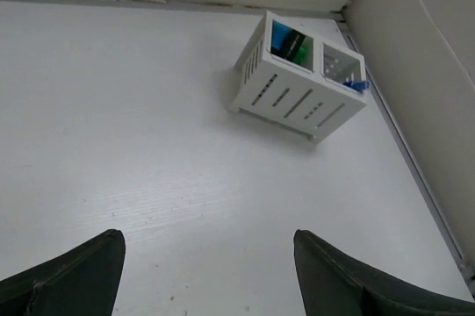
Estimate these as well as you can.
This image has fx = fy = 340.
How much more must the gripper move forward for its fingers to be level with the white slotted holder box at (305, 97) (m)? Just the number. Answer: 0.381
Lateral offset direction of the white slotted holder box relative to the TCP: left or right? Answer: right
